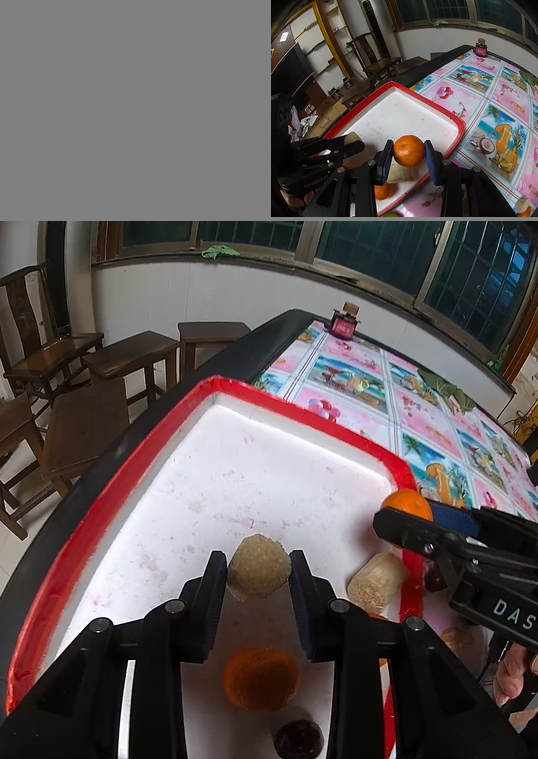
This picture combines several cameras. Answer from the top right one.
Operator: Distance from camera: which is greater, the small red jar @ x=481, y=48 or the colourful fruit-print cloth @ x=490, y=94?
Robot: The small red jar is further.
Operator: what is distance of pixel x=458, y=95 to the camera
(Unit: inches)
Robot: Looks like 9 in.
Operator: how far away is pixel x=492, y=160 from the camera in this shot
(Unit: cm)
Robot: About 11 cm from the camera.
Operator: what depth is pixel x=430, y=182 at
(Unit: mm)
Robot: Close to 124 mm.
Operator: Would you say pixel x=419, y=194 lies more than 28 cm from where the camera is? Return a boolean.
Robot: False
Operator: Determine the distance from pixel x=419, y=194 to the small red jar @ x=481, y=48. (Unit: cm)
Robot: Roughly 55 cm.
